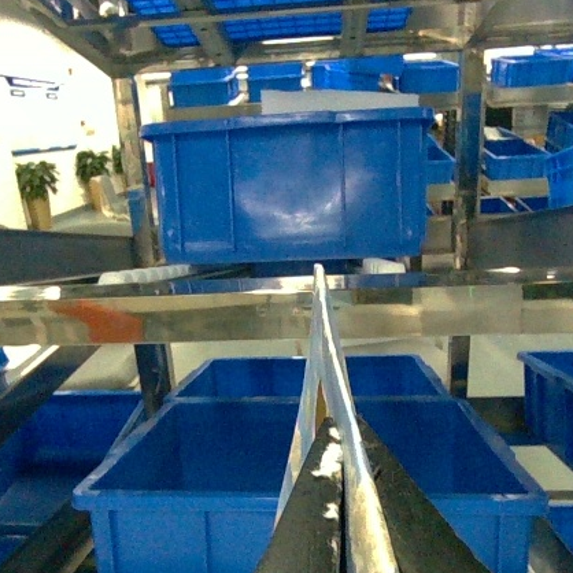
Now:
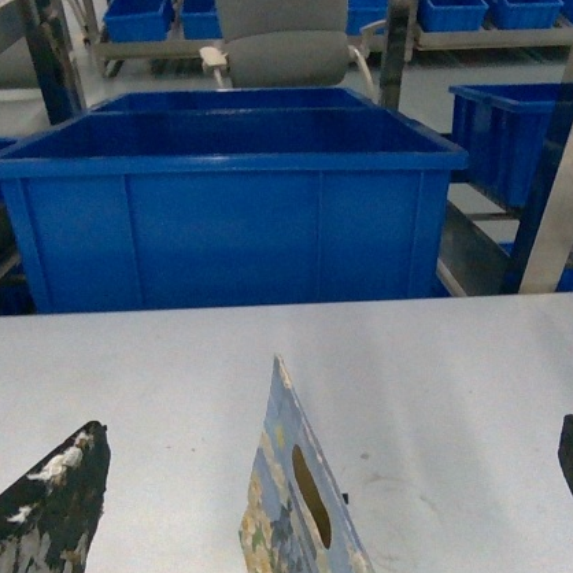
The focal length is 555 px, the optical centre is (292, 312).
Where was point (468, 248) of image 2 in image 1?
[557, 568]
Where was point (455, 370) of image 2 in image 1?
out of view
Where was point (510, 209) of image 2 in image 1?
out of view
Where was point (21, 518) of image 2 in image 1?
on the gripper
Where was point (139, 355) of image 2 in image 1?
out of view
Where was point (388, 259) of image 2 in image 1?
out of view
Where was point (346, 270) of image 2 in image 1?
out of view
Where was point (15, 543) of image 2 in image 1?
on the gripper
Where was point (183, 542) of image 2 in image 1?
out of view
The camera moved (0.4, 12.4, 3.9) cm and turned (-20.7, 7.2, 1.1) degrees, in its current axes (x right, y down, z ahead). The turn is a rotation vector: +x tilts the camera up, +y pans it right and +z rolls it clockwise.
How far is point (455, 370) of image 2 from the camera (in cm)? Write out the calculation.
In image 1: out of view, so can't triangulate
Depth by eye ≈ 45.9 cm
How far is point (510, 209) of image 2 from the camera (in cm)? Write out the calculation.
In image 1: out of view, so can't triangulate
Depth by eye ≈ 103.1 cm
